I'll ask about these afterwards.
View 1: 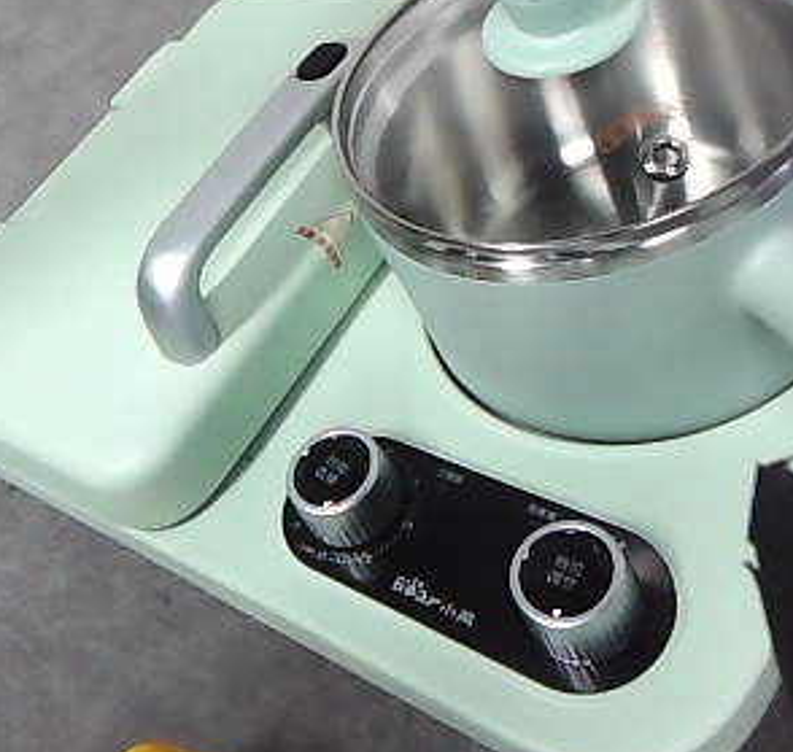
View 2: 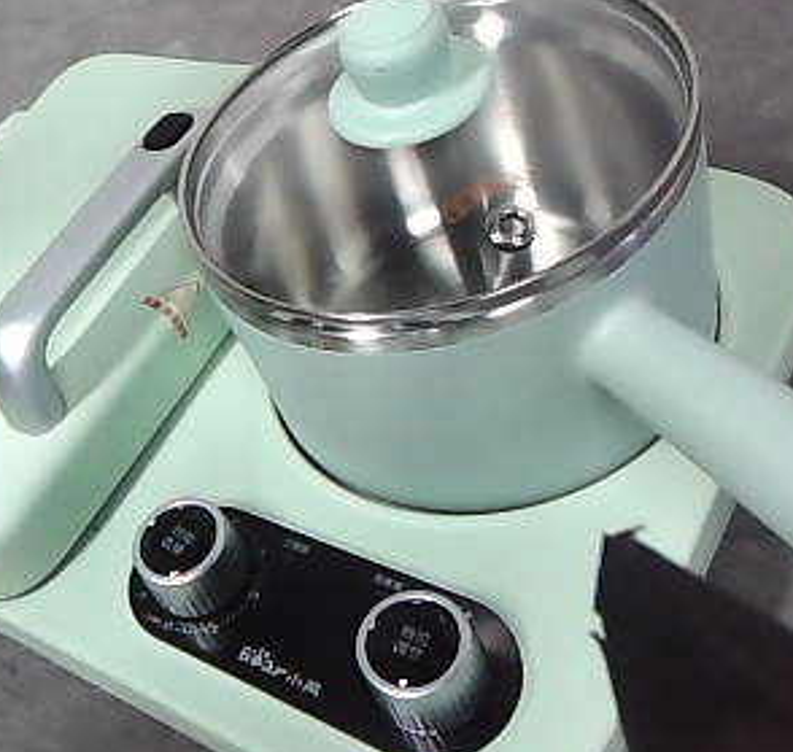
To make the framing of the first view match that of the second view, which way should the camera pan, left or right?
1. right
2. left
1.
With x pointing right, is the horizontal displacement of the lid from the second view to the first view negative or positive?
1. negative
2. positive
2.
